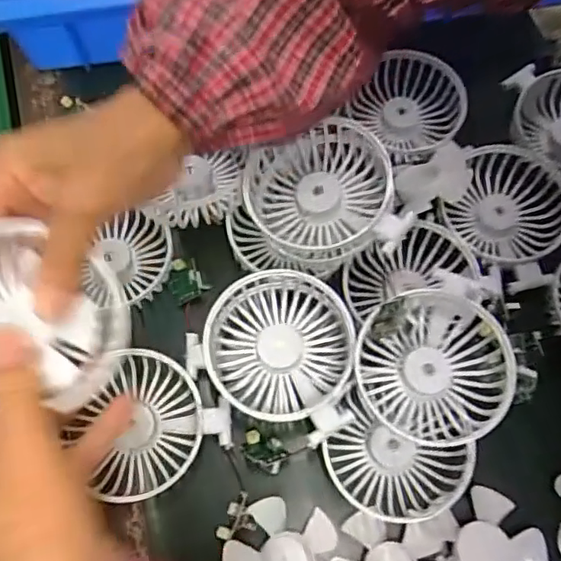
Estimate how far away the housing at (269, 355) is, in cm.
36.1
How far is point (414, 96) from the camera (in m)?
0.43
